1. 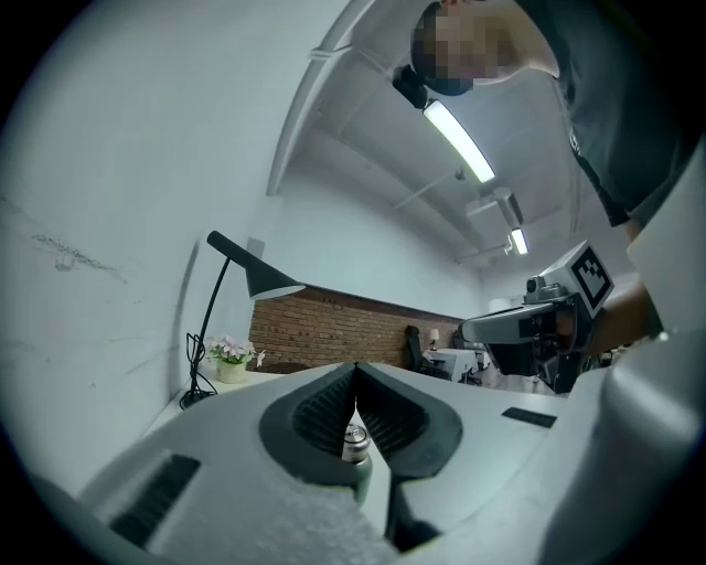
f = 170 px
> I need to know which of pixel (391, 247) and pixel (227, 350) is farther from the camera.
Pixel (391, 247)
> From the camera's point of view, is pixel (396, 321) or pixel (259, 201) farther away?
Pixel (396, 321)
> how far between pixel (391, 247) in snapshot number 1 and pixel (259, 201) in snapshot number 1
1.92 m
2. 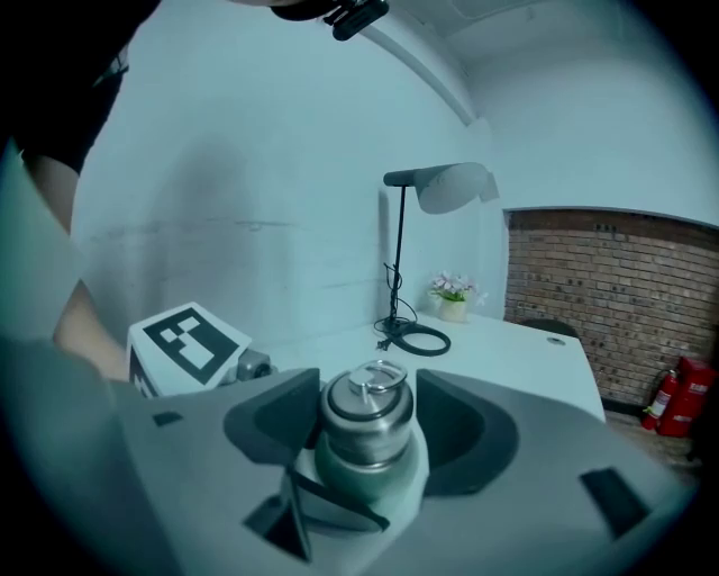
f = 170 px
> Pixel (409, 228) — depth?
0.63 m
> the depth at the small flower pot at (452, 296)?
0.56 m
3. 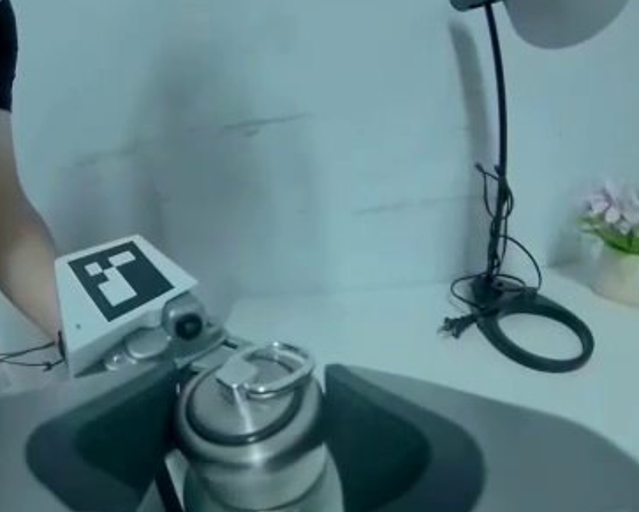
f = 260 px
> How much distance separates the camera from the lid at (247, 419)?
0.08 m
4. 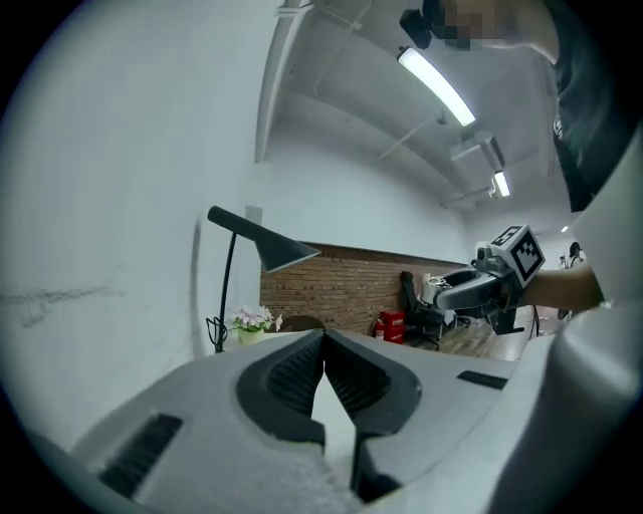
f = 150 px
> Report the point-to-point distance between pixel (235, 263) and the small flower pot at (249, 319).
0.69 m
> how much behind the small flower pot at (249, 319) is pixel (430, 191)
2.41 m
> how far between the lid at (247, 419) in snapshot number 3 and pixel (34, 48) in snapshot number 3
0.78 m
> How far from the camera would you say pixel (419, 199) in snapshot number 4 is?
2.69 m
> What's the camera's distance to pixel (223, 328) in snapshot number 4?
0.34 m
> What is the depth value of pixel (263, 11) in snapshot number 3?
0.32 m
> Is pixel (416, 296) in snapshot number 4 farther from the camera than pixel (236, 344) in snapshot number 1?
Yes
